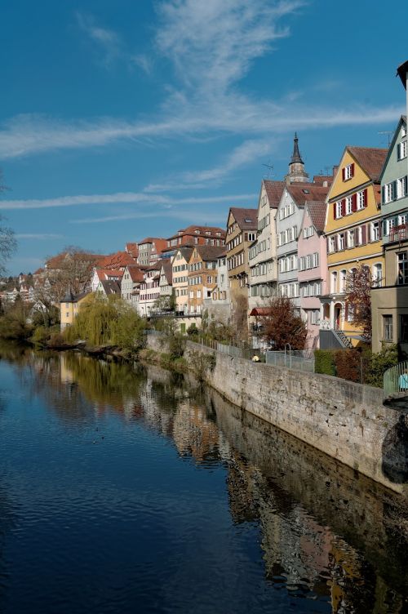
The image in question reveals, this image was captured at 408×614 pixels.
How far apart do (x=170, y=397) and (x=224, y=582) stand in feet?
83.9

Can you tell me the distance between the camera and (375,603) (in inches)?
488

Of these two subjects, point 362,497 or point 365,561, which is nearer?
point 365,561

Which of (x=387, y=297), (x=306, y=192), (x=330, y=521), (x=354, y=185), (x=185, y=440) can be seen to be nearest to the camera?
(x=330, y=521)

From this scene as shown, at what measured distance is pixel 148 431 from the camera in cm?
2881

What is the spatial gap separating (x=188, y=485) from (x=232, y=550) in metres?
5.39

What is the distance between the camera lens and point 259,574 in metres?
13.8

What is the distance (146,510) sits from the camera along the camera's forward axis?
17.9 metres

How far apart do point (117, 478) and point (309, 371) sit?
933cm

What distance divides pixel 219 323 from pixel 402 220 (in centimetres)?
2972

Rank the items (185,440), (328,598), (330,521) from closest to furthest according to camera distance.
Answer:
(328,598) < (330,521) < (185,440)

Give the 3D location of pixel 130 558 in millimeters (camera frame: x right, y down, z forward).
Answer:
(-1907, 6573, 14570)

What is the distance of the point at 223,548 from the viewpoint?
15.1 meters

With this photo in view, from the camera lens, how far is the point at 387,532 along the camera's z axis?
51.2 ft

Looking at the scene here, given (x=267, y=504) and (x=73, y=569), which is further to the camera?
(x=267, y=504)

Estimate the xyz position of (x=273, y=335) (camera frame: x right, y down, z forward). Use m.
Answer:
(4.26, 1.77, 34.06)

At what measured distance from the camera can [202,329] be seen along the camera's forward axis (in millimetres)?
57375

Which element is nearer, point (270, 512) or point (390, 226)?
point (270, 512)

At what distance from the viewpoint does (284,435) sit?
2595 centimetres

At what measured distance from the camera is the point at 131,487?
2011 cm

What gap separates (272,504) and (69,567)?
6.95 meters

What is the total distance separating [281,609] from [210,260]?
6186 centimetres

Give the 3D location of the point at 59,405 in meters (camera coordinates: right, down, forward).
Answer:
(-9.33, 6.37, 36.16)
